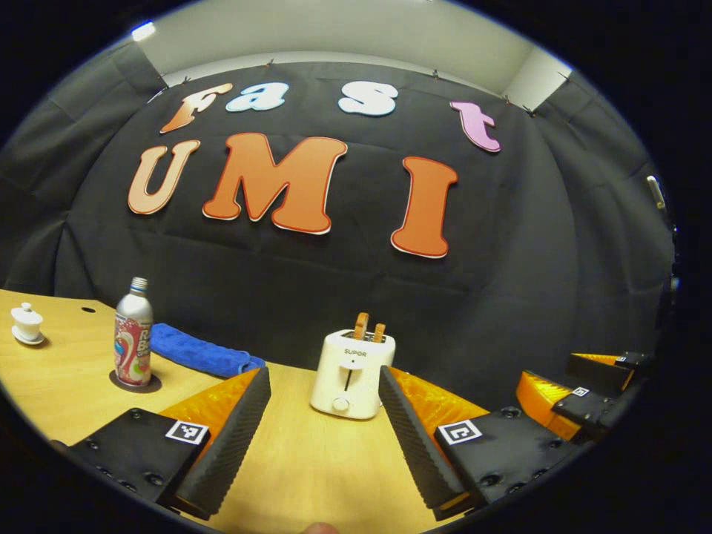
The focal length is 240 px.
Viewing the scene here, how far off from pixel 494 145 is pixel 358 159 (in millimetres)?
525

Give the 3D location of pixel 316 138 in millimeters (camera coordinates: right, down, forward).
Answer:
(-103, -435, 603)

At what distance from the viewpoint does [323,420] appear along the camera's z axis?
348mm

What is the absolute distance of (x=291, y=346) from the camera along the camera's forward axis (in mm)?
595

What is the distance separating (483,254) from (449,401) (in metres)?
0.636

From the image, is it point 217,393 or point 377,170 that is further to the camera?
point 377,170

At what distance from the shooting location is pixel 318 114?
61.7 cm

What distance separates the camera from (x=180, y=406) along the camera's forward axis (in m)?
0.072

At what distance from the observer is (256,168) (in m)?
0.583

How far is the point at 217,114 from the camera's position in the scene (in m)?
0.586

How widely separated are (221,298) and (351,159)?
1.887 feet

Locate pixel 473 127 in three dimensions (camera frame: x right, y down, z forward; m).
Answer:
(0.453, -0.568, 0.643)

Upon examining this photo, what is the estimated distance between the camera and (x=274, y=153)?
592 mm

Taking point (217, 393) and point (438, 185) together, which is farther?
point (438, 185)

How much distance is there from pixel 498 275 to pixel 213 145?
3.279 ft

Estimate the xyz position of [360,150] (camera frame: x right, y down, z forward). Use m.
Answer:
(0.023, -0.379, 0.611)

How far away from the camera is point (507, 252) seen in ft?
2.007

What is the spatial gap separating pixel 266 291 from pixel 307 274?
0.396ft

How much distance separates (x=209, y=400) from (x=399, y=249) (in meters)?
0.579

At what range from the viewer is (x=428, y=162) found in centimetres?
62.5
